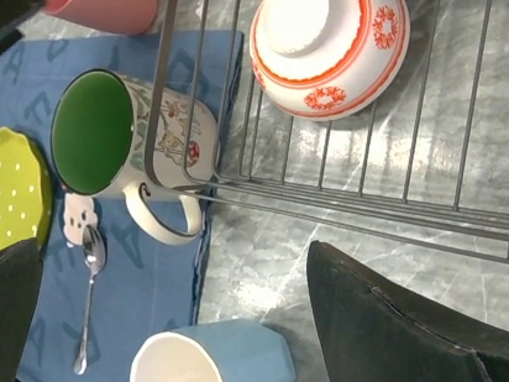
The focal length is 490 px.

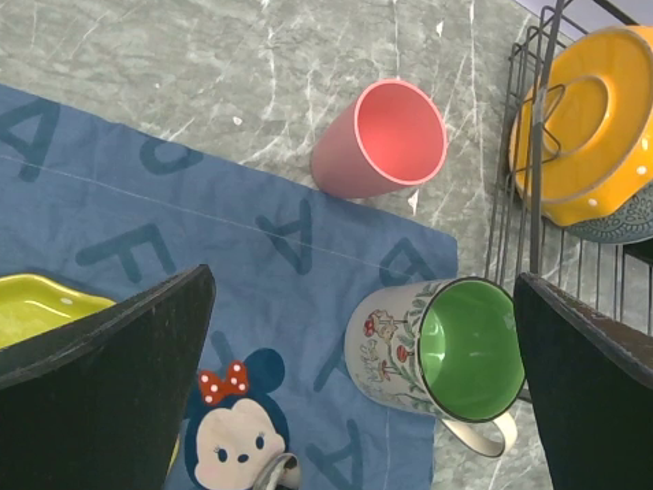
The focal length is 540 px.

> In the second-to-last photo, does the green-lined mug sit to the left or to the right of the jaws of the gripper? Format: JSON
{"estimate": "left"}
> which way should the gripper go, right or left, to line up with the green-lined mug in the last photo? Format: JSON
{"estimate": "right"}
